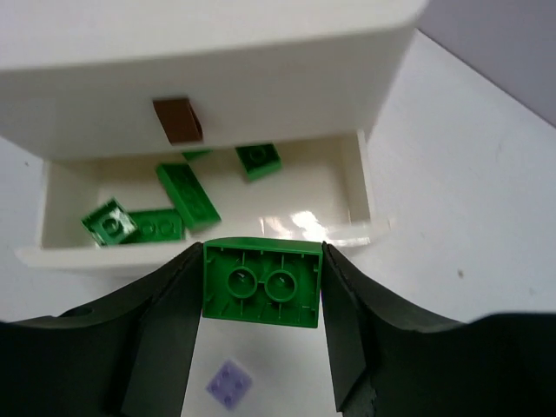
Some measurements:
If a photographer sorted just the purple lego at (230, 384) and the longer green brick at (259, 280) into near and far layers, would the longer green brick at (259, 280) go in the background or the foreground?
Answer:
The foreground
If the two objects were actually the same size, which would look bigger in the image, the small green brick at (188, 195) or the longer green brick at (259, 280)?
Answer:
The longer green brick
